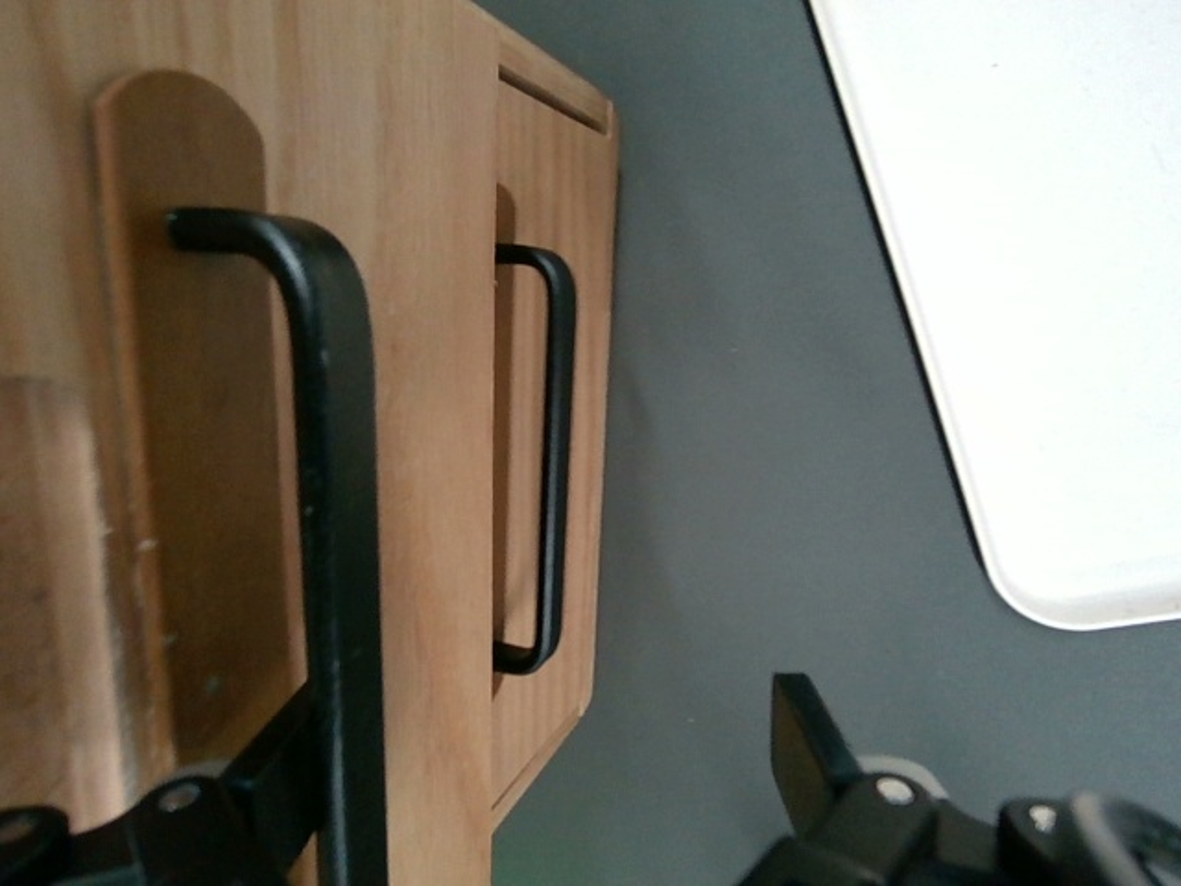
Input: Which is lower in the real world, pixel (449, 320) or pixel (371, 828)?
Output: pixel (449, 320)
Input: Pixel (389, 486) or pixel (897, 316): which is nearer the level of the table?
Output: pixel (897, 316)
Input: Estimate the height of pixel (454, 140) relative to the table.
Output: about 18.1 cm
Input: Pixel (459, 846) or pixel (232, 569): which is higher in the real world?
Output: pixel (232, 569)
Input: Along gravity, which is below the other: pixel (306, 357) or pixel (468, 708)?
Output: pixel (468, 708)
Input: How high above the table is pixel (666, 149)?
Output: about 0.0 cm
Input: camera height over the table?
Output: about 36.0 cm
